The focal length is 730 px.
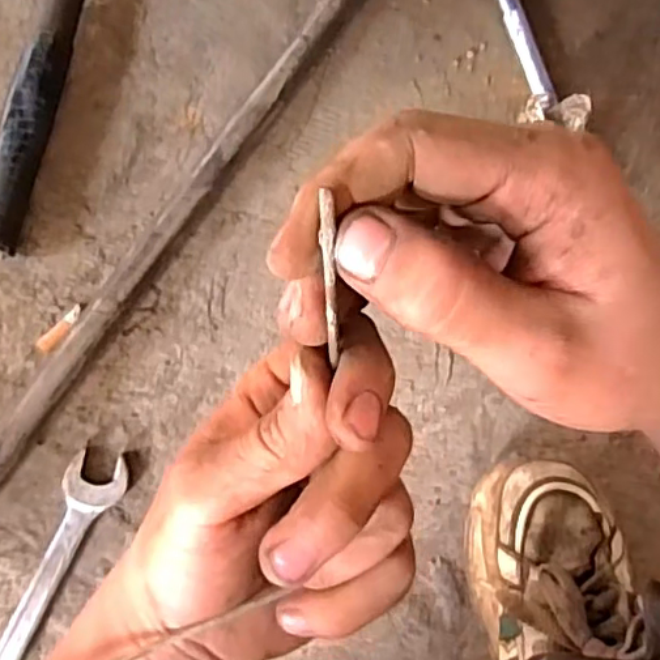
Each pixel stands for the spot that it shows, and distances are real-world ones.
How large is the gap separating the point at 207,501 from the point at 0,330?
1.156 ft

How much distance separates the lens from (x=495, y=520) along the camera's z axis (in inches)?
19.99

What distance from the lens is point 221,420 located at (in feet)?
0.771

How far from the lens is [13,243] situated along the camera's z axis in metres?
0.493

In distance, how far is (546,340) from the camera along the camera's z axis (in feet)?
0.570

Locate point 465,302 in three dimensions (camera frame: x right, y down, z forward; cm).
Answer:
(3.1, -0.7, 16.7)

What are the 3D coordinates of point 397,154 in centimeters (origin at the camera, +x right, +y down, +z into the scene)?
(1.6, -4.2, 17.1)

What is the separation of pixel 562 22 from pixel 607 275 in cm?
46.7

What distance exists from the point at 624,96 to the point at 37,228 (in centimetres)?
45.4

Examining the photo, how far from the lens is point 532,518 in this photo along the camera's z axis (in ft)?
1.603

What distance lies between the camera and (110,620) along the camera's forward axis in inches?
9.82

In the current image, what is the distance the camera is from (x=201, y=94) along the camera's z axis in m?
0.527

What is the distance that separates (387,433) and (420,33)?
1.428 feet

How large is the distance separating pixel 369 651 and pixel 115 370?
0.265 meters

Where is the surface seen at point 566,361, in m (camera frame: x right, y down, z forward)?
(0.058, 0.007, 0.177)

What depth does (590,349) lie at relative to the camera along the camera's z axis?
0.178 metres

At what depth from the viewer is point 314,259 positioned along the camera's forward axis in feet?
0.574
